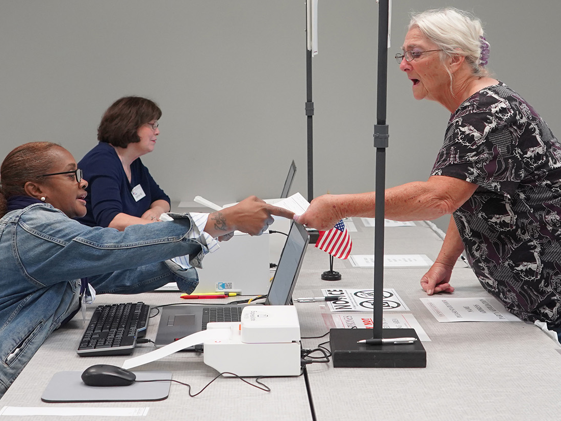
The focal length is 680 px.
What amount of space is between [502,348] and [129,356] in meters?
0.90

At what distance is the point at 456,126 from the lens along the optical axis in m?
1.69

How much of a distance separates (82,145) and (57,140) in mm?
141

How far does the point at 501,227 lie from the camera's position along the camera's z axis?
176cm

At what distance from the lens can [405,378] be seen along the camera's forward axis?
1494 mm

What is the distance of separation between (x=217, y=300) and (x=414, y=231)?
1482mm

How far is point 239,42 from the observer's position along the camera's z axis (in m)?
3.98

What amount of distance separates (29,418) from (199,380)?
1.15 ft

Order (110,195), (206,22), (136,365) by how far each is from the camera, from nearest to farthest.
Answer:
(136,365) → (110,195) → (206,22)

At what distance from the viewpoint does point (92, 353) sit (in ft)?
5.36

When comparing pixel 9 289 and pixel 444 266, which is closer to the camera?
pixel 9 289

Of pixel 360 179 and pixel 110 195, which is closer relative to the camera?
pixel 110 195

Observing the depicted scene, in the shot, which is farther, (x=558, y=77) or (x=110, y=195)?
(x=558, y=77)

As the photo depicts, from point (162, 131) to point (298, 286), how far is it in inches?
79.1

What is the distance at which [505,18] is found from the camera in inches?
155

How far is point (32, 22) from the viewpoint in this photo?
154 inches

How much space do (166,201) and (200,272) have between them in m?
1.22

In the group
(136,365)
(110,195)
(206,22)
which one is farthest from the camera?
(206,22)

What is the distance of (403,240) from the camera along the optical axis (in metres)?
3.12

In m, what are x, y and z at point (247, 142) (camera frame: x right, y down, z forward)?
(-0.20, -0.41, 4.08)

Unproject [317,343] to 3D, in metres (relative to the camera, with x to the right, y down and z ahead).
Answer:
(0.09, 0.33, 1.71)

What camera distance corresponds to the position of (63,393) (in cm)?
140

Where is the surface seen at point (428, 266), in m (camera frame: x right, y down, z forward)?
(0.56, 0.21, 2.56)
